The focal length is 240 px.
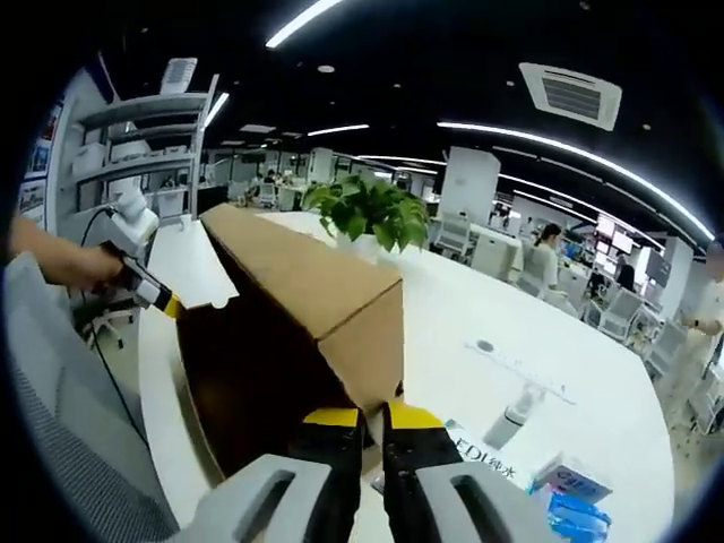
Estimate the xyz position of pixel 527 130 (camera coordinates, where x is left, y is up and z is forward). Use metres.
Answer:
(-2.525, 2.645, 2.670)

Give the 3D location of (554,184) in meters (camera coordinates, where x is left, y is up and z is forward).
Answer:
(-4.518, 2.656, 4.292)

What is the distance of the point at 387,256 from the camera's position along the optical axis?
0.980m

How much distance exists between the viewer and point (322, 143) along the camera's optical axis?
534.5cm

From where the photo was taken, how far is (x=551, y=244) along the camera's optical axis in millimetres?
1811

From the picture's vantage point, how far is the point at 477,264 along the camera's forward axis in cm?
297.9

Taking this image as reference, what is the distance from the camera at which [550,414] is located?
0.296 meters

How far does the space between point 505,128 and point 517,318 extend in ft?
12.949

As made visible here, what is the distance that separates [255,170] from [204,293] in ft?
21.226

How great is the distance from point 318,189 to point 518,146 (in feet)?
16.610

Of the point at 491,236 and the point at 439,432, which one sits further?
the point at 491,236

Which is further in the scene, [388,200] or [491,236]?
[491,236]

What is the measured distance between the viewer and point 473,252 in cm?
299.9

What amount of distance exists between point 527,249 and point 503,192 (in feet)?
13.399

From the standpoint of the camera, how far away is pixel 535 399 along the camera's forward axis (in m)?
0.188

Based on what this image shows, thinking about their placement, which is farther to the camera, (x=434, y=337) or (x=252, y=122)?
(x=252, y=122)

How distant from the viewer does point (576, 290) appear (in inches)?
83.07

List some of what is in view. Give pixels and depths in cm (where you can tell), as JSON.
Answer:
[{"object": "white printed pack", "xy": [481, 453], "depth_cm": 18.0}, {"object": "clear bottle", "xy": [509, 416]}, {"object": "lid", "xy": [306, 277]}]
